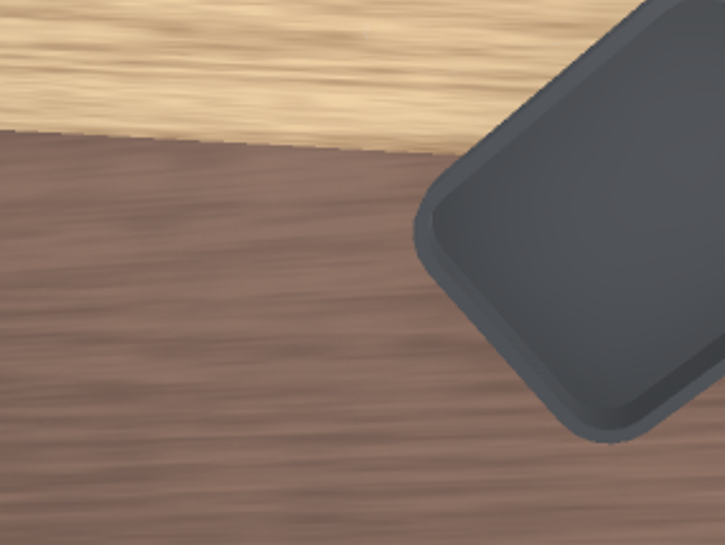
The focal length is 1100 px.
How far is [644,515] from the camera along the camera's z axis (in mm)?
381

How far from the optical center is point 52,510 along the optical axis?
416mm

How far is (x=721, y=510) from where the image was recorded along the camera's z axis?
0.377m

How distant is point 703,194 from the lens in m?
0.345

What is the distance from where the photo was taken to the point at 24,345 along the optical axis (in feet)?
1.311

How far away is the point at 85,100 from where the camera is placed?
37.1cm
